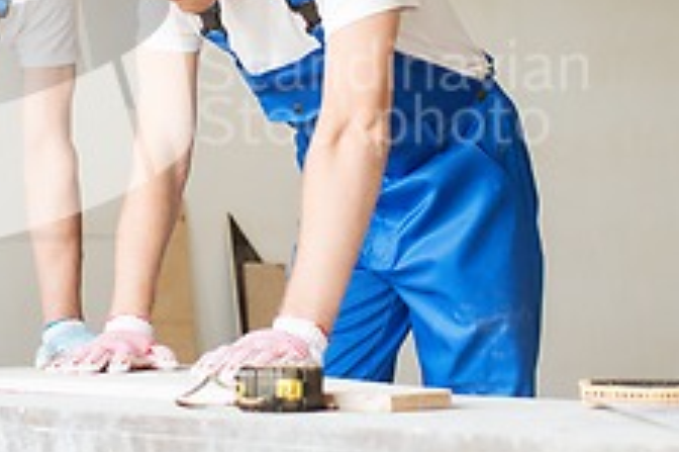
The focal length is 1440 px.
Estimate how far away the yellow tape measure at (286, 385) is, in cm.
136.6
